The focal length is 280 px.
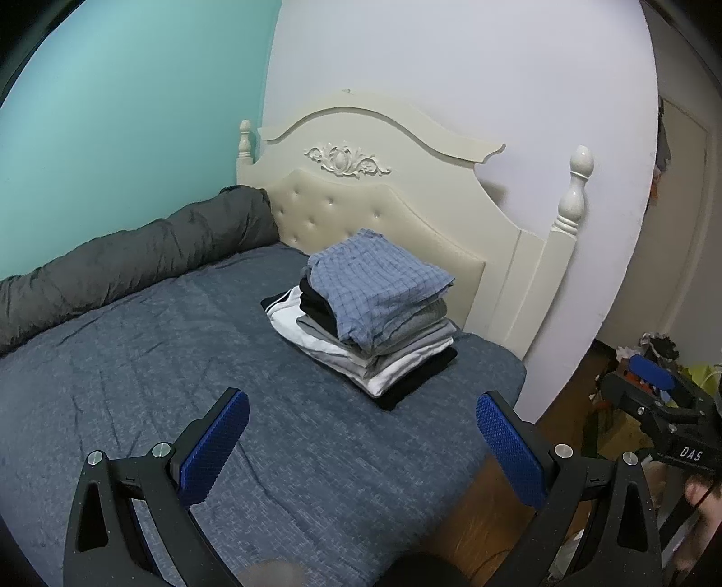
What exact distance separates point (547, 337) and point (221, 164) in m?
1.502

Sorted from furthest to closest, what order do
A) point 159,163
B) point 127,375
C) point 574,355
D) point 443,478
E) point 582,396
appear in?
point 582,396 → point 159,163 → point 574,355 → point 127,375 → point 443,478

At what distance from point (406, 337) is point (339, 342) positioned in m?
0.118

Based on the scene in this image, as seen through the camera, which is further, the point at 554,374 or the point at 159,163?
the point at 159,163

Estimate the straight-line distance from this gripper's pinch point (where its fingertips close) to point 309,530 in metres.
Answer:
0.355

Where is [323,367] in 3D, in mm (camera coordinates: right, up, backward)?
(-88, -126, -622)

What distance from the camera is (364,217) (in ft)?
2.687

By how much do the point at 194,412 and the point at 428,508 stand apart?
476 millimetres

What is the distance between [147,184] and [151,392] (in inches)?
37.62

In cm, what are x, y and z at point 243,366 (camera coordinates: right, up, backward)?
(-27.6, -12.8, -60.3)

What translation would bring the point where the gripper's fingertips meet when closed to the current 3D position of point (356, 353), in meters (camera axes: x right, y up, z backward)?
(-0.010, -0.034, -0.318)

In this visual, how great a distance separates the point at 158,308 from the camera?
0.724m

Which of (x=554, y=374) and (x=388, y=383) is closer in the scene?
(x=388, y=383)

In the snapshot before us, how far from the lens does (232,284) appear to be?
878 millimetres

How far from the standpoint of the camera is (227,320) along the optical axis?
730mm

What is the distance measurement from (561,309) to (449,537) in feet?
2.850

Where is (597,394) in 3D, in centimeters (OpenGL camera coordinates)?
(133.8, -47.9, -113.9)

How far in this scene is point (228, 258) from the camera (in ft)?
3.287

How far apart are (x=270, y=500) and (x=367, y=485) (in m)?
0.159

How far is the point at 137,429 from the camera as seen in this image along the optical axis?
396mm

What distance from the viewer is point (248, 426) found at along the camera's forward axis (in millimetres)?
474

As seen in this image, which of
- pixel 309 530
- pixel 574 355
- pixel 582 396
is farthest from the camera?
pixel 582 396

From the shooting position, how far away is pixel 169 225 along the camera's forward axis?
0.861 meters

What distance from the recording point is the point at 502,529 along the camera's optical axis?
2.453ft

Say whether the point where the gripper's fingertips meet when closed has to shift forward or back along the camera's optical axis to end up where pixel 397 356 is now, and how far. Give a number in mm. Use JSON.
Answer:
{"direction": "forward", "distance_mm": 359}

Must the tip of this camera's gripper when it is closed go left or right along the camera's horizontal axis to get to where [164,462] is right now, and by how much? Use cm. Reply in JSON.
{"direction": "left", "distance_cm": 5.8}

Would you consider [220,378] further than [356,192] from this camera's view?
No
